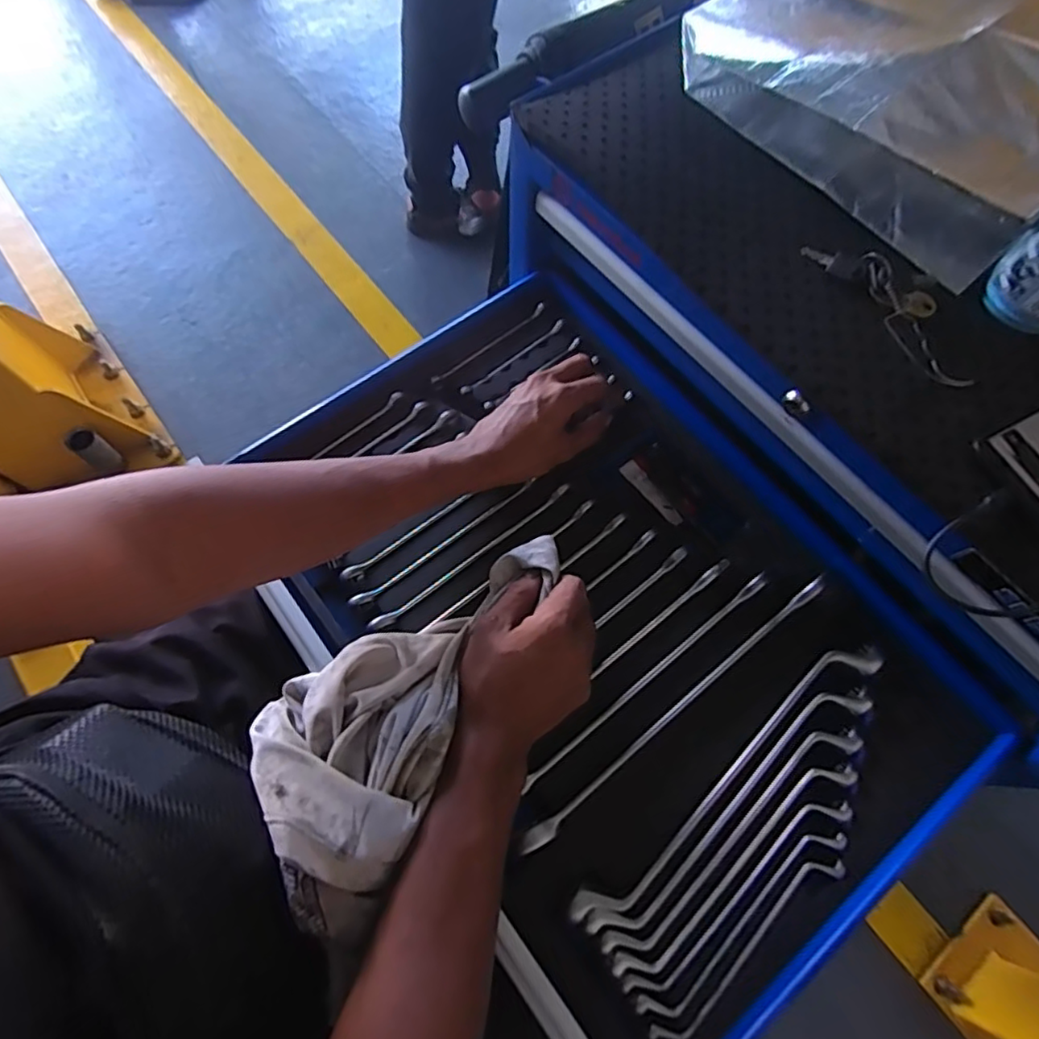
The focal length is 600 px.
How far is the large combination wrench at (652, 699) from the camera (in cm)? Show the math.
Opposite edges: (515, 822), (826, 586)
True span across the view ≈ 30.7 cm
Span in the image = √((826 - 515)² + (822 - 586)²) = 390 px
Depth = focal length · true span / span in the image = 600 · 30.7 / 390 = 47.2 cm
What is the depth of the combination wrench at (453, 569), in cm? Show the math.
Opposite edges: (367, 630), (572, 492)
True span across the view ≈ 21.6 cm
Span in the image = √((572 - 367)² + (630 - 492)²) = 247 px
Depth = focal length · true span / span in the image = 600 · 21.6 / 247 = 52.5 cm
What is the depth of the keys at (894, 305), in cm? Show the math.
Opposite edges: (838, 252), (973, 386)
True span across the view ≈ 13.8 cm
Span in the image = √((973 - 838)² + (386 - 252)²) = 190 px
Depth = focal length · true span / span in the image = 600 · 13.8 / 190 = 43.6 cm
